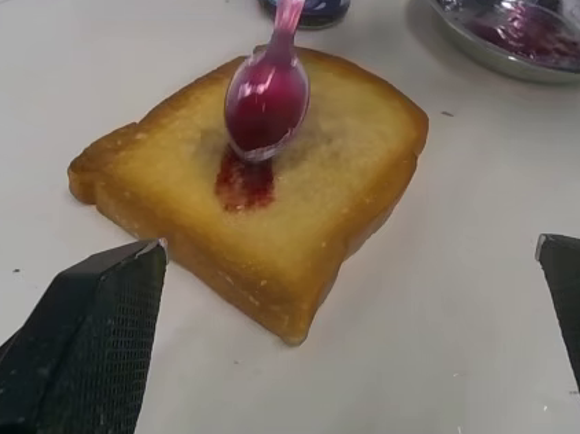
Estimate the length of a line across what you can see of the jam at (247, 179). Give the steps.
True span ≈ 2.2 cm
Edge pixels: (216, 179), (272, 179)
Span in pixels = 272 - 216 = 56 px
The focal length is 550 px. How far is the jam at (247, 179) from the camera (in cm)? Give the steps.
Depth = focal length * true span / span in pixels = 550 * 2.2 / 56 = 21.6 cm
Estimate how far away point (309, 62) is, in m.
0.271
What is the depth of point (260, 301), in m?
0.187
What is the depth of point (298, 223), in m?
0.201
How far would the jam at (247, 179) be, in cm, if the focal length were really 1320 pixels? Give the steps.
Depth = focal length * true span / span in pixels = 1320 * 2.2 / 56 = 51.9 cm
